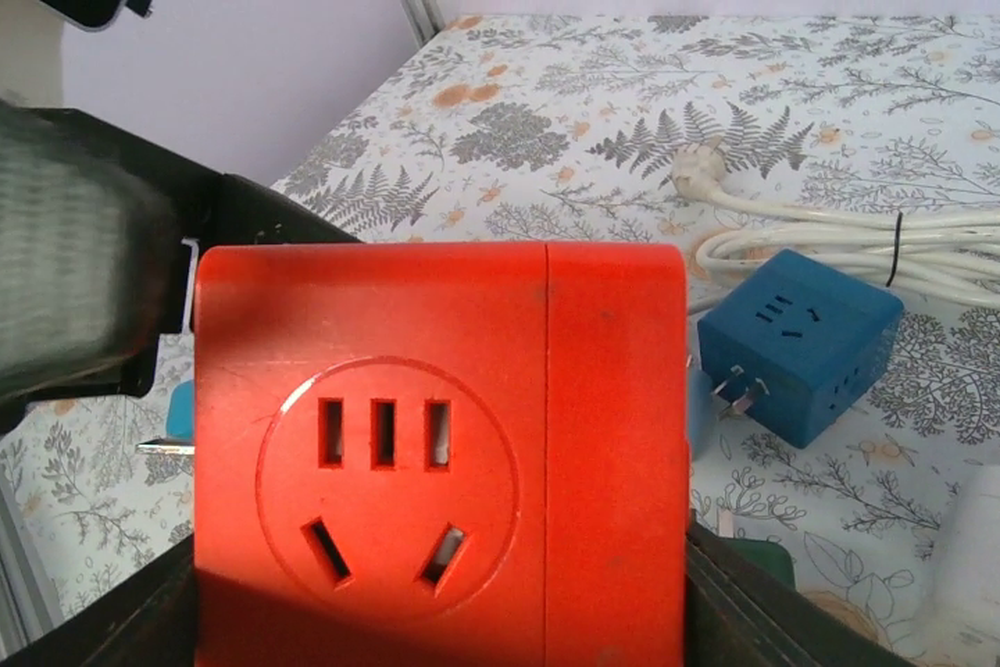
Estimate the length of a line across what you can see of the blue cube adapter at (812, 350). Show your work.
Physical span ≈ 7.6 cm
Opposite edges: (744, 282), (860, 398)
Span in pixels = sqrt((860 - 744)^2 + (398 - 282)^2) = 164 px
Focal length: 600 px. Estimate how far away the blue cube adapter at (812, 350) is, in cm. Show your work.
Distance = focal length * physical span / span in pixels = 600 * 7.6 / 164 = 27.8 cm
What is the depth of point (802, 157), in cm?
39.5
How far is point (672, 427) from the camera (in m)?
0.067
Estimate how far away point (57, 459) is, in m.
0.505
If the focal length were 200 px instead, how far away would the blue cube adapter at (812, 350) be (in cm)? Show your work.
Distance = focal length * physical span / span in pixels = 200 * 7.6 / 164 = 9.3 cm
